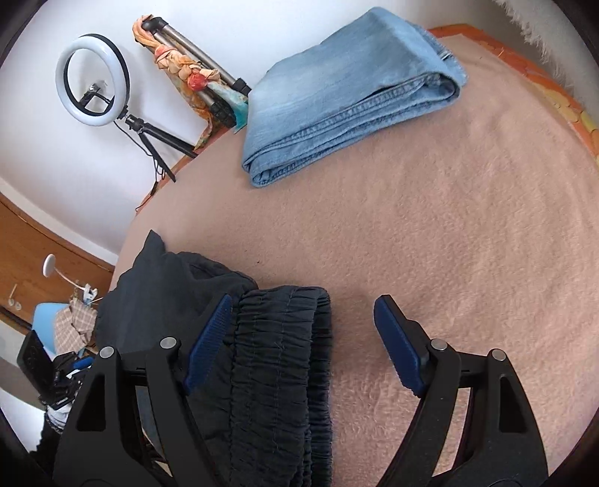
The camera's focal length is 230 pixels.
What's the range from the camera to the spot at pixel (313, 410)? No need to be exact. 0.11 m
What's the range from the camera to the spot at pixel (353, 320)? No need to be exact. 0.13 m
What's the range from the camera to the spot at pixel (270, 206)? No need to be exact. 0.22 m
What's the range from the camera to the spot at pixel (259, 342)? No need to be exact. 0.13 m
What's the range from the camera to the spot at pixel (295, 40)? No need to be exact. 0.31 m
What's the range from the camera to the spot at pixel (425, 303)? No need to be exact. 0.11 m
